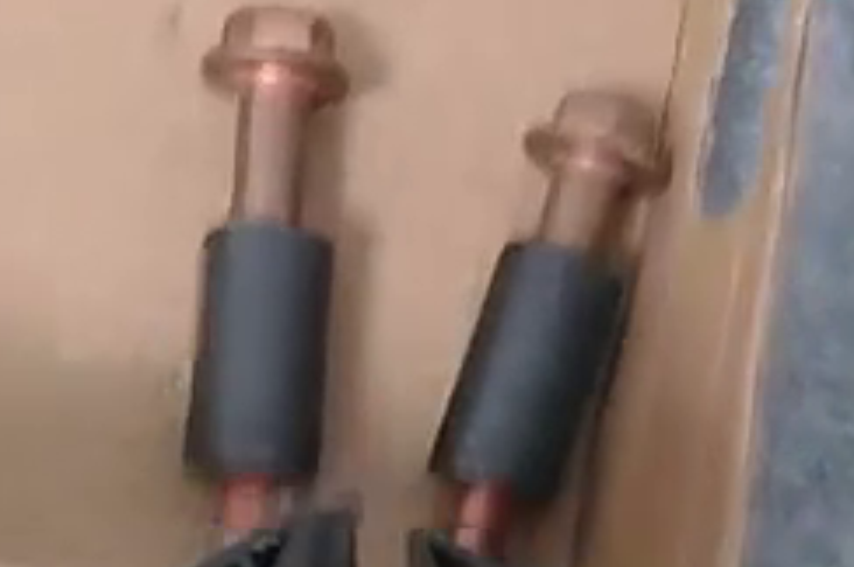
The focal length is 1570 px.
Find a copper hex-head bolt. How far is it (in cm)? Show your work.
Location: (274, 61)
Edges: (276, 8), (276, 218)
Size in the image = 218 − 8 = 210 px
Real size ≈ 3.0 cm
Distance from the camera = focal length × real size / size in the image = 1570 × 3.0 / 210 = 22.4 cm
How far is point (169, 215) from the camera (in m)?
0.226
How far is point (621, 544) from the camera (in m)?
0.195
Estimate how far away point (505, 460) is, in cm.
20.5
